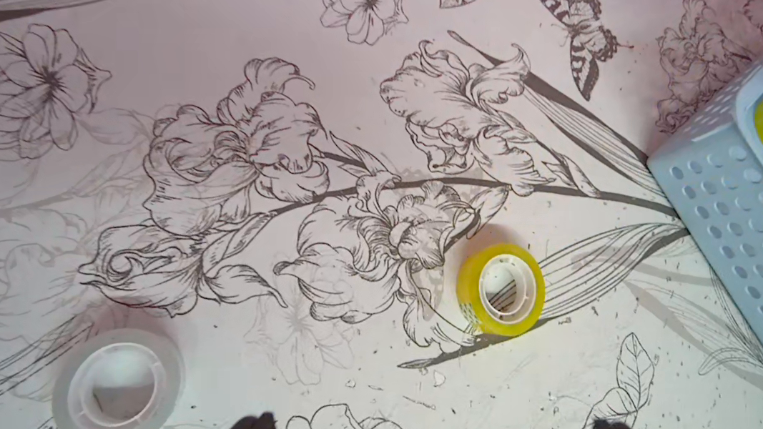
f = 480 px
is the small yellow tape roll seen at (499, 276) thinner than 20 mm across No.
